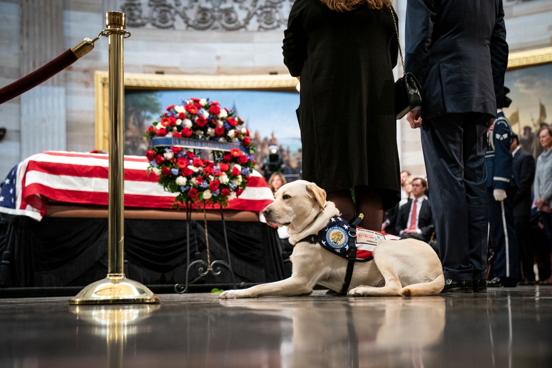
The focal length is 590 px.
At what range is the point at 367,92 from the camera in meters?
3.25

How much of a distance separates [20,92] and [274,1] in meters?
11.5

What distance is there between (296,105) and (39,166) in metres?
8.89

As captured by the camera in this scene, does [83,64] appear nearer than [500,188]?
No

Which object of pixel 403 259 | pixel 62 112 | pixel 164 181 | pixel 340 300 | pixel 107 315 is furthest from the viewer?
pixel 62 112

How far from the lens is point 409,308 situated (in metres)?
1.87

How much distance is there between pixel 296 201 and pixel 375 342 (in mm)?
2058

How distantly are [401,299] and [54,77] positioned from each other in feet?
38.6

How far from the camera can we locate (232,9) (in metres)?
14.0

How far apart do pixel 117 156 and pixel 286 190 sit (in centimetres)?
88

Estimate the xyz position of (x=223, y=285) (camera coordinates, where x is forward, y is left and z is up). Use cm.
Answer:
(582, 52, -101)

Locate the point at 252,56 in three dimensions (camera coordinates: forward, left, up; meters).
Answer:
(13.91, 0.55, 3.01)

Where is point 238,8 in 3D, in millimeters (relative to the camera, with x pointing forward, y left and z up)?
(14062, 900, 4188)

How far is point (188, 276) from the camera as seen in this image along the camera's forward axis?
557 cm

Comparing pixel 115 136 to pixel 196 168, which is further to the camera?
pixel 196 168

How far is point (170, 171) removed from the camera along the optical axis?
553 cm

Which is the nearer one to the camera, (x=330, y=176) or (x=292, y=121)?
(x=330, y=176)

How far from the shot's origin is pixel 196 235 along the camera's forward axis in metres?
6.34

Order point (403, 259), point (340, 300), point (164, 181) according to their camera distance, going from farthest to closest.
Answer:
1. point (164, 181)
2. point (403, 259)
3. point (340, 300)

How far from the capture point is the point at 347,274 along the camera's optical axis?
3041 mm

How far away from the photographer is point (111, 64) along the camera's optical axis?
9.84 ft

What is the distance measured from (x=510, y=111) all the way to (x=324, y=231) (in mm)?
10629

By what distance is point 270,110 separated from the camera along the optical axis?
45.7 feet
